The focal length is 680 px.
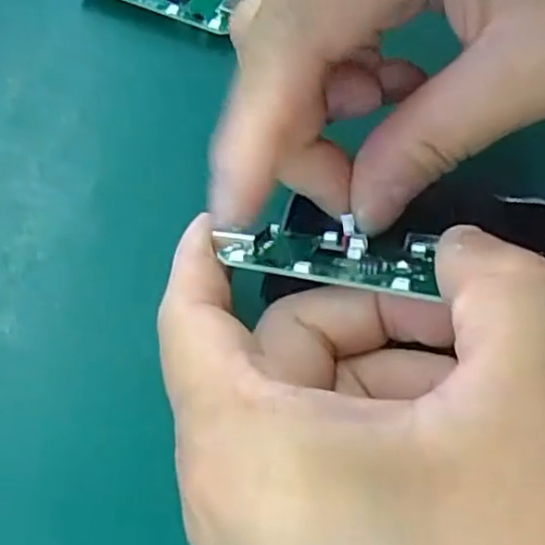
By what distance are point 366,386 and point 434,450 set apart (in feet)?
0.153

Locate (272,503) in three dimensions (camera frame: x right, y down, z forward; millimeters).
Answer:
(0, 35, 105)

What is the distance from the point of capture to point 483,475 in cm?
10.2

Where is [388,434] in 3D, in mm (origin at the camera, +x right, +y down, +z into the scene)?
(18, 25, 109)

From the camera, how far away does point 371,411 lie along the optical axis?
0.380ft

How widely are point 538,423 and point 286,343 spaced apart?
0.056 meters

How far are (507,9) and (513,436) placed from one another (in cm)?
8.4

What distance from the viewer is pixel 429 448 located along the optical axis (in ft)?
0.347

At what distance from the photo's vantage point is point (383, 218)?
0.536 ft

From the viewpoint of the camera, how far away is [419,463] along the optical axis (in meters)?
0.104

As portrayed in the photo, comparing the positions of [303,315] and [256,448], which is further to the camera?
[303,315]

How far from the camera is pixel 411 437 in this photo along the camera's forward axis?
0.354ft

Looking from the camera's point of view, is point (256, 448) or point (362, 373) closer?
point (256, 448)

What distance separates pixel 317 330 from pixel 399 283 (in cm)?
2.1

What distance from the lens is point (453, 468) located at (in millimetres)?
103

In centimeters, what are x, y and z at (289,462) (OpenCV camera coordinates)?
(0.3, 2.9, 10.8)

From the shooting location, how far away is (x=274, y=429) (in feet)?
0.367

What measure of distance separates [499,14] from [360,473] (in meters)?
0.095

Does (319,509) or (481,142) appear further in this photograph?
(481,142)

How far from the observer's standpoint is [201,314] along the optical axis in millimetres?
140
